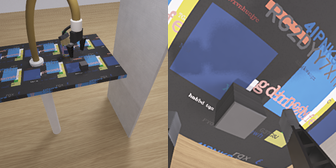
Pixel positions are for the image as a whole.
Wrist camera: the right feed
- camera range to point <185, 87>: 18.7 cm
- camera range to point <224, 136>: 24.3 cm
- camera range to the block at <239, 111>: 16.1 cm
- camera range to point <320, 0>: 15.6 cm
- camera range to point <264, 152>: 28.3 cm
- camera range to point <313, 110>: 24.3 cm
